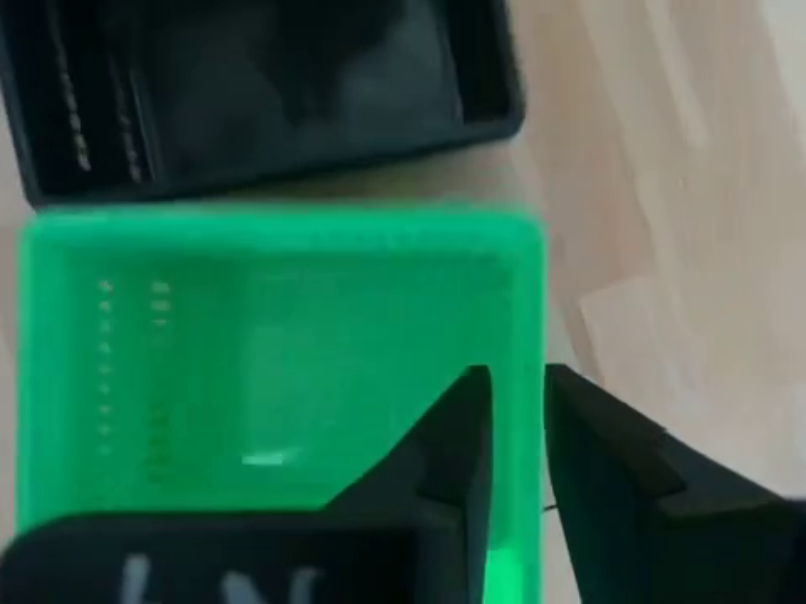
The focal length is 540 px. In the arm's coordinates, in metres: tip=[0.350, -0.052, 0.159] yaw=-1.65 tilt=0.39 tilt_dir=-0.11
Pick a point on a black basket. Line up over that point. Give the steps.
Black basket: pixel (177, 98)
Going straight down, the gripper lands at: (488, 343)
Offset right in the image ≈ -0.127 m
Offset up in the image ≈ 0.101 m
Image right, in the arm's axes = (cos(yaw), sin(yaw)) = (cos(-1.65), sin(-1.65)) = (-0.079, -0.997)
Image up, in the arm's axes = (-sin(yaw), cos(yaw)) = (0.997, -0.079)
Move = offset right × image right + offset up × image up = -0.127 × (-0.079, -0.997) + 0.101 × (0.997, -0.079) = (0.111, 0.119) m
Target = tip + move = (0.350, -0.052) + (0.111, 0.119) = (0.461, 0.067) m
Distance to move = √(0.111² + 0.119²) = 0.163 m
Lined up to begin with (within 0.02 m)? 0.163 ≥ 0.02, so no
